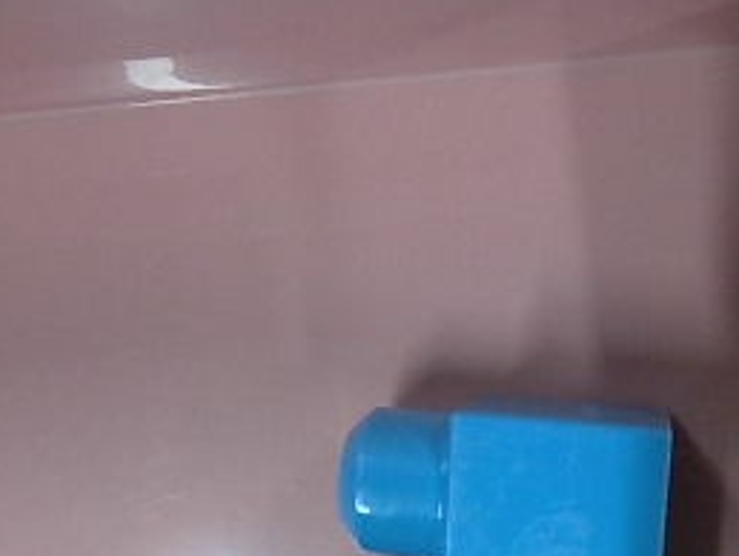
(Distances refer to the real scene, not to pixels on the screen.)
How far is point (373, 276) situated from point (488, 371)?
2.8 cm

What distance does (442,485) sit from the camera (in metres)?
0.227

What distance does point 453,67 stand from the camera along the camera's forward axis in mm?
248

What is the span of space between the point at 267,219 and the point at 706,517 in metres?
0.101

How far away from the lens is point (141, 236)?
265mm

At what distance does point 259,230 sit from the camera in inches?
10.25

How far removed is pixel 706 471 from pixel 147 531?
0.111 metres

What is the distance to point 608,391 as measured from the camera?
0.247 m

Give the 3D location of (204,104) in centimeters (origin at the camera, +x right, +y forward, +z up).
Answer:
(-3.0, 26.1, 3.2)

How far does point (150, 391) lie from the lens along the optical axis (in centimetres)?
26.7

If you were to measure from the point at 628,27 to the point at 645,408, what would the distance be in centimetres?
7.0

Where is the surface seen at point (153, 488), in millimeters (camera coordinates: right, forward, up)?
(-42, 268, -42)

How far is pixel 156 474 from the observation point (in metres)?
0.268

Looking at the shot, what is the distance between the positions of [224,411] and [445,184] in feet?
0.202

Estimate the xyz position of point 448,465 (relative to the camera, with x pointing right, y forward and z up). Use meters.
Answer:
(0.013, 0.225, -0.032)

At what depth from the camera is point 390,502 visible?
0.761 feet

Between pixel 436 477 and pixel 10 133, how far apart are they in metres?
0.108

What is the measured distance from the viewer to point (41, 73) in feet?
0.796
